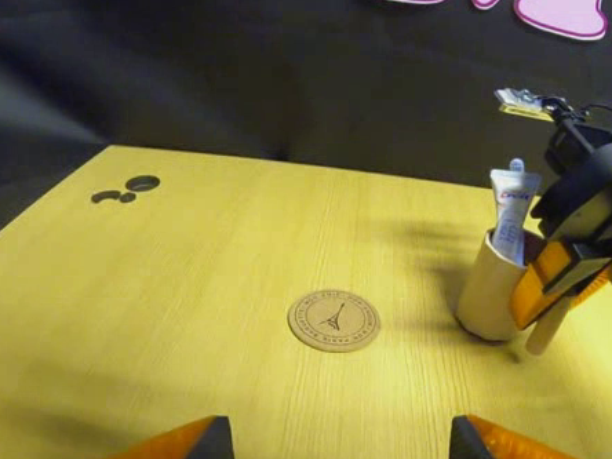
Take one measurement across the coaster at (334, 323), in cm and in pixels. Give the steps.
Actual span ≈ 9.0 cm
Edges: (287, 320), (379, 320)
Span in the image = 379 - 287 = 92 px
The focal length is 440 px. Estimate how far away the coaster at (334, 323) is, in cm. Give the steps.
Depth = focal length · actual span / span in the image = 440 · 9.0 / 92 = 43.0 cm
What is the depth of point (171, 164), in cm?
66.7
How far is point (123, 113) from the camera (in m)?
0.63
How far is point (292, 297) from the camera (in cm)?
44.1
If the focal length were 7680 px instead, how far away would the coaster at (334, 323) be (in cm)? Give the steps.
Depth = focal length · actual span / span in the image = 7680 · 9.0 / 92 = 751.3 cm
